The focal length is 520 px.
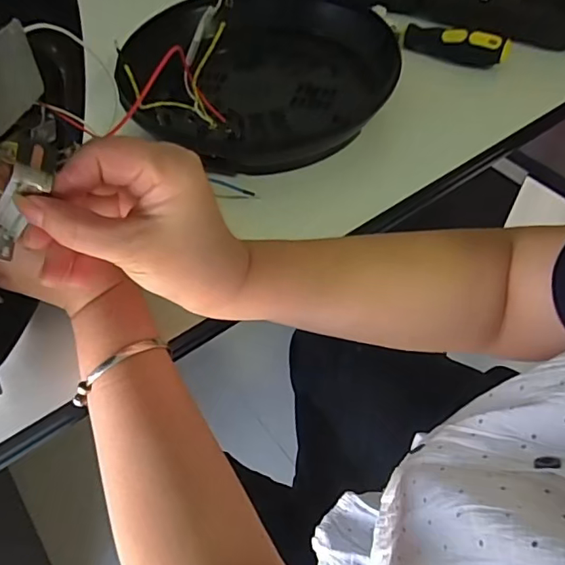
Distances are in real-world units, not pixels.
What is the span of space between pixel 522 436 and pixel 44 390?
0.946 feet

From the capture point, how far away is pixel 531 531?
18.4 cm

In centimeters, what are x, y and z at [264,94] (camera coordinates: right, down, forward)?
(-1.9, -17.4, 50.4)

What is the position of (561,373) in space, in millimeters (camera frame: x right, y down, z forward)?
(138, 47, 261)

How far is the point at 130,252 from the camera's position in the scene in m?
0.24

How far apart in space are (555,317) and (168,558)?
26.1 centimetres

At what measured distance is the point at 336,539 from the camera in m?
0.42

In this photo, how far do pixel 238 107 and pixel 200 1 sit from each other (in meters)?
0.14

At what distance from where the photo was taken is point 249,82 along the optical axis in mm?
515

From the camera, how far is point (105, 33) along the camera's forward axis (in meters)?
0.65

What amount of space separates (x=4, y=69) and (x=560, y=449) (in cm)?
35.0

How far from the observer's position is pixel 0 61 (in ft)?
0.95

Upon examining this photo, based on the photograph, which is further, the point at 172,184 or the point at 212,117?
the point at 212,117

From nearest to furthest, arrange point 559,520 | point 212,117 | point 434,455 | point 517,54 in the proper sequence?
point 559,520 → point 434,455 → point 212,117 → point 517,54

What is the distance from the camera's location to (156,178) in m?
0.24

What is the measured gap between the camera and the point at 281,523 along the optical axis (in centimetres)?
50.3

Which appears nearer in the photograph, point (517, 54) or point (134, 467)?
point (134, 467)

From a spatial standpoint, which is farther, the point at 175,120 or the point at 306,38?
the point at 306,38

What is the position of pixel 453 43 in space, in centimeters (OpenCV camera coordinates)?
(16.5, -23.0, 53.6)

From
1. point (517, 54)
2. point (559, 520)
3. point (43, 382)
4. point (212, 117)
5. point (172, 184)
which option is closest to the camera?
point (559, 520)

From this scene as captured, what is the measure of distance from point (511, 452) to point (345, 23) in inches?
17.68

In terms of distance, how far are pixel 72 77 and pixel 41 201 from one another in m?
0.19

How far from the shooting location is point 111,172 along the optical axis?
0.24 m
